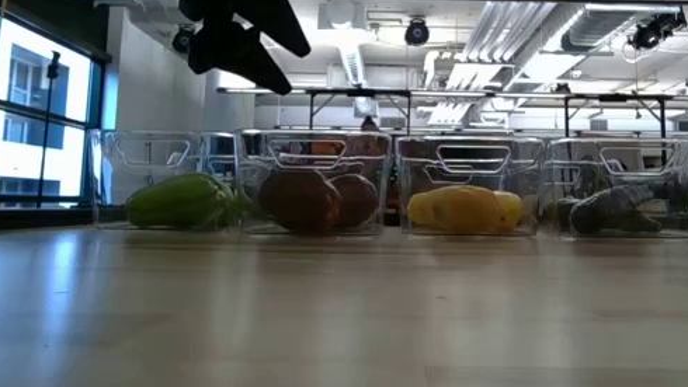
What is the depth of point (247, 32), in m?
0.402
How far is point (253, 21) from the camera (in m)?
0.330
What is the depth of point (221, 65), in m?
0.390
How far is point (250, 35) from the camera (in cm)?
40.1
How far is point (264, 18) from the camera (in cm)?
32.7
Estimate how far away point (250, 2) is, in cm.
32.1
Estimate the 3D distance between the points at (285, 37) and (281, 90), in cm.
6.3
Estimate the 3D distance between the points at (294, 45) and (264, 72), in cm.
6.3
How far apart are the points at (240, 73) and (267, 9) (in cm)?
7.9
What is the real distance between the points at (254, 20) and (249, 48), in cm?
7.0
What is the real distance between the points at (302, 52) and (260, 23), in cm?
3.5
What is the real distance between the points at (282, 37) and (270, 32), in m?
0.010
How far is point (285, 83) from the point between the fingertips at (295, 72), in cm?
2.7
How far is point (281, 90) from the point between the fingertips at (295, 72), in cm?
2.7
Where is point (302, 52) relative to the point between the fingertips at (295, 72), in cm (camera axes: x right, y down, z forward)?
1.1, -0.9, -2.7
